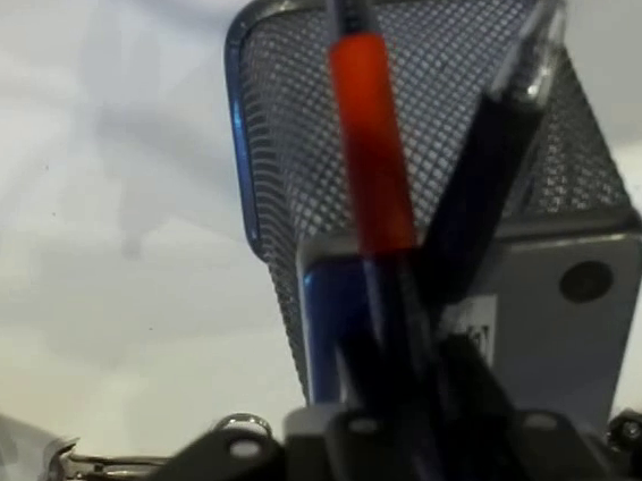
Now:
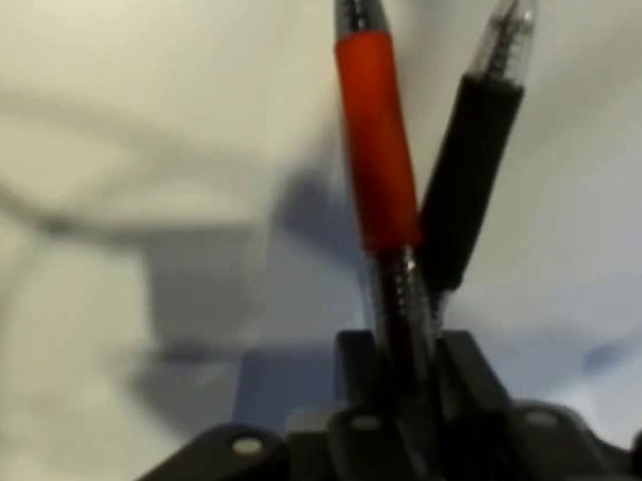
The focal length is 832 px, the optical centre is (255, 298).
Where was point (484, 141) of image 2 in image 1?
moved
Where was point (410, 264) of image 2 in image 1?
moved
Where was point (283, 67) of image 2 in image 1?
out of view
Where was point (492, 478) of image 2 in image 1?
on the gripper
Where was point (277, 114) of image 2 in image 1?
out of view
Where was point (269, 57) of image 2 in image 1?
out of view
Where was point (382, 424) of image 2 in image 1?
on the gripper
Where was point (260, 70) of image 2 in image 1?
out of view
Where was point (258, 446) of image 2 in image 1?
on the gripper
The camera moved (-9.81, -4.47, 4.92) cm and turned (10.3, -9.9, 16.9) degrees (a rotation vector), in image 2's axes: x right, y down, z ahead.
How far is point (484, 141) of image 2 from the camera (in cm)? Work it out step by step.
Same point in image 1: it moved, so can't triangulate
Estimated depth ≈ 14.6 cm
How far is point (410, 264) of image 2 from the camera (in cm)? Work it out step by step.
Same point in image 1: it moved, so can't triangulate
Estimated depth ≈ 14.5 cm
